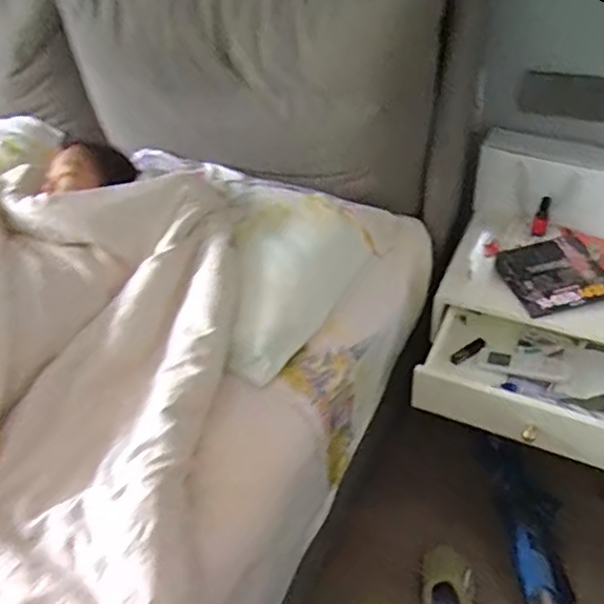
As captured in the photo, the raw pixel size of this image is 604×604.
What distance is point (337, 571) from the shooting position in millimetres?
1235

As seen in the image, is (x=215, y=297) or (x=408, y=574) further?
(x=408, y=574)

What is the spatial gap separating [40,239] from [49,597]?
1.952 ft

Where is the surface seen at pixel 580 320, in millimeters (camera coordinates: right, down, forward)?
(515, 34, 1158)

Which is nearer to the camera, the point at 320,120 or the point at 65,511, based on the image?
the point at 65,511

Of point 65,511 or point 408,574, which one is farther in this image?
point 408,574

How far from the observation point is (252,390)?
98.4 cm

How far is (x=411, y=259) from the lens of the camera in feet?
3.98

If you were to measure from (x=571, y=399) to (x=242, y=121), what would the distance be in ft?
2.75

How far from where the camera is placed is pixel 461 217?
1321 millimetres

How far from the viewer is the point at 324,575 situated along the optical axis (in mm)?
1230

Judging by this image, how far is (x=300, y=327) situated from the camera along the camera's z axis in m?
1.06

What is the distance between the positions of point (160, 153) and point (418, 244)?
61.6 cm

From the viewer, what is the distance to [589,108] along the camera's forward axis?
1.20 meters

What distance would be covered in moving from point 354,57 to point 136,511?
83.7cm

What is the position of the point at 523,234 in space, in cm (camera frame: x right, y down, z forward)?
(46.7, -14.4, 131.0)

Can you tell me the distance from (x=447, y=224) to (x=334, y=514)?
0.66m

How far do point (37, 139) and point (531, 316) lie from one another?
1.20 metres

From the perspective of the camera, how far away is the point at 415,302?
1242mm

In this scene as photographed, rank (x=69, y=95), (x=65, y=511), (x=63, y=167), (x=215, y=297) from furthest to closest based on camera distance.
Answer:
(x=69, y=95)
(x=63, y=167)
(x=215, y=297)
(x=65, y=511)

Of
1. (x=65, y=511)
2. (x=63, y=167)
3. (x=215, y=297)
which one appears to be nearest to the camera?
(x=65, y=511)

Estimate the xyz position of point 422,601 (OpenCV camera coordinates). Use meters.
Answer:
(0.232, 0.579, 1.207)

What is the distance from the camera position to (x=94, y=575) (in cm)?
77.3
